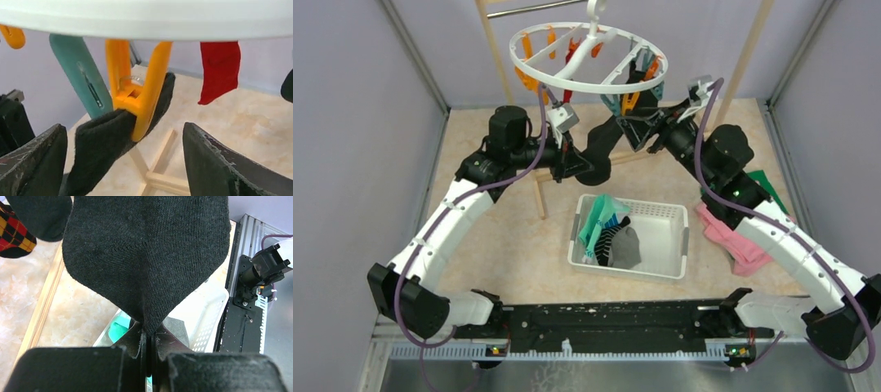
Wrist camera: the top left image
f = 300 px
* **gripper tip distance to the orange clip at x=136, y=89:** 2.2 cm
